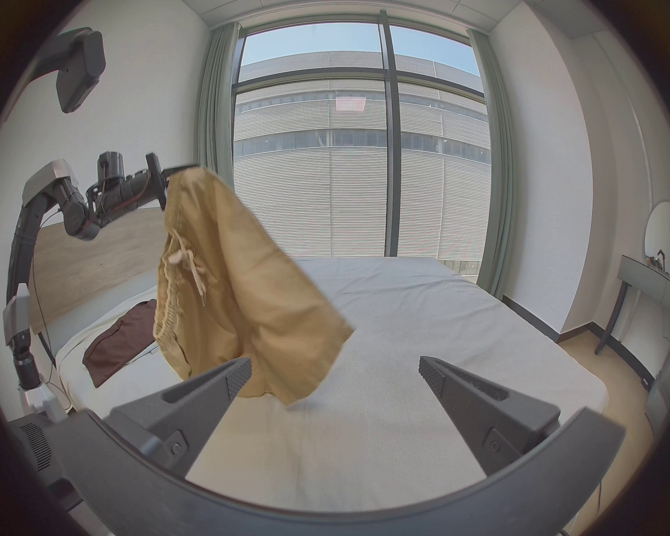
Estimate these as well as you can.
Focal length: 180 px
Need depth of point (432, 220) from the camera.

4.5 feet

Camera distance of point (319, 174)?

4.6 feet

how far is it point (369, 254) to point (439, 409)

4.5 feet

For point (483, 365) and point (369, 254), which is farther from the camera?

point (369, 254)

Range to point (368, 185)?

4.7 feet

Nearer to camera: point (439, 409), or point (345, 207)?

point (439, 409)

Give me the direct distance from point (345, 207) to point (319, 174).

1.2 feet

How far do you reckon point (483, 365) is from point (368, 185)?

4.7 feet

